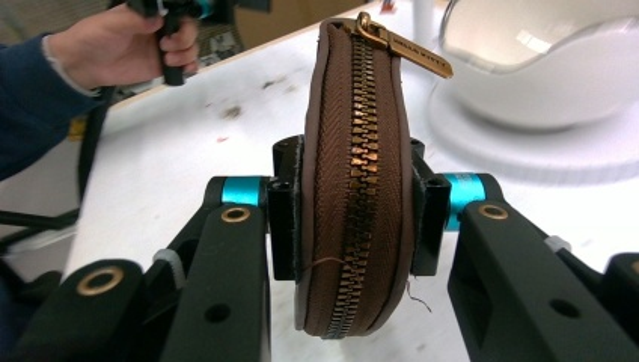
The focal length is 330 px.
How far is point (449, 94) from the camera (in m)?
0.279
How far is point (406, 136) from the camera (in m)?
0.089
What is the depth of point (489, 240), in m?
0.066
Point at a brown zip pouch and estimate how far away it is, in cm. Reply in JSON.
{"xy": [357, 239], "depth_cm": 8.0}
